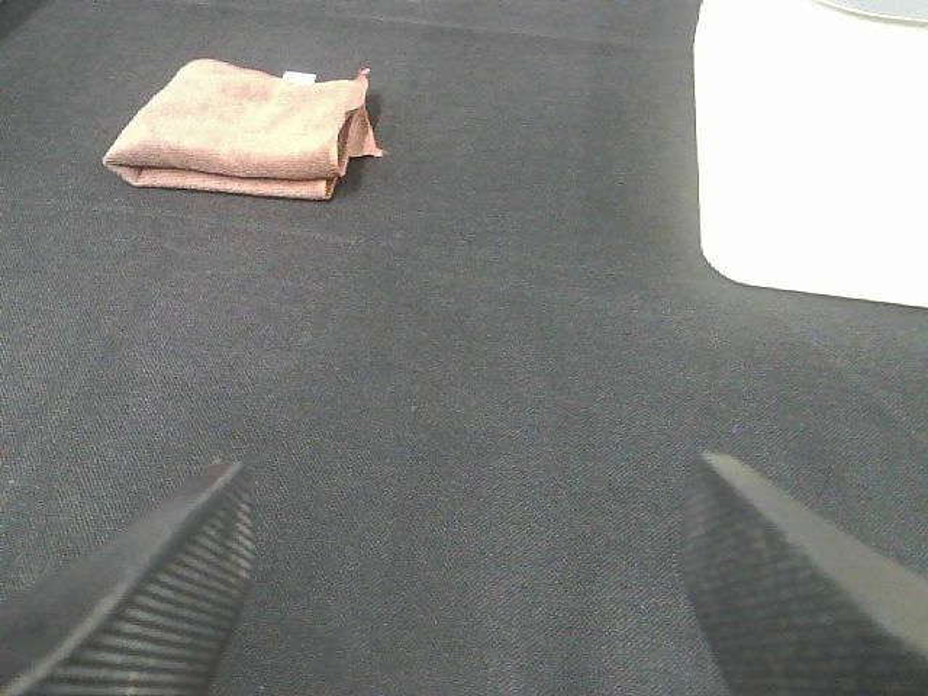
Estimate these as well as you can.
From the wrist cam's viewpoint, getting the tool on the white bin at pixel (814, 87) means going up.
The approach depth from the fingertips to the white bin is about 26.0 cm.
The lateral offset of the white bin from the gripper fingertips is 17.1 cm right.
